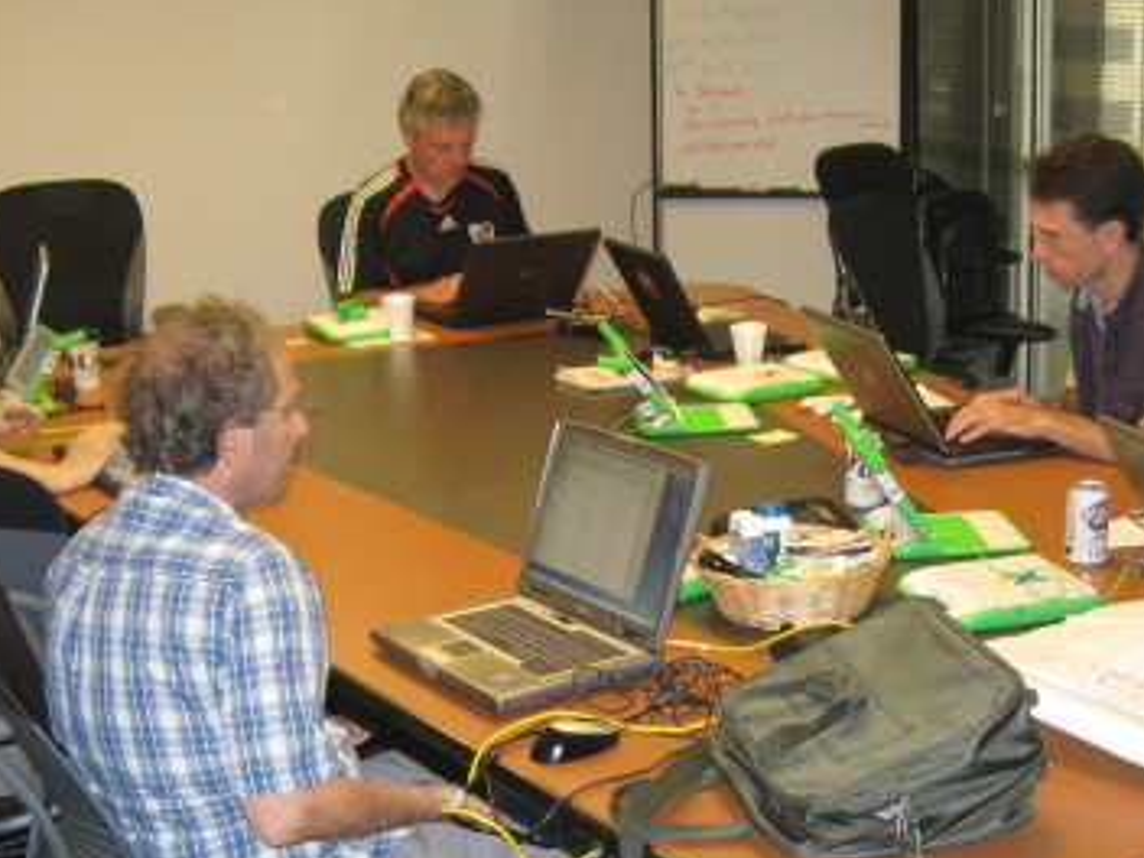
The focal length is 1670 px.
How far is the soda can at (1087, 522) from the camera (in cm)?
244.5
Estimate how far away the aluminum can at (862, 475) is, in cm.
274.6
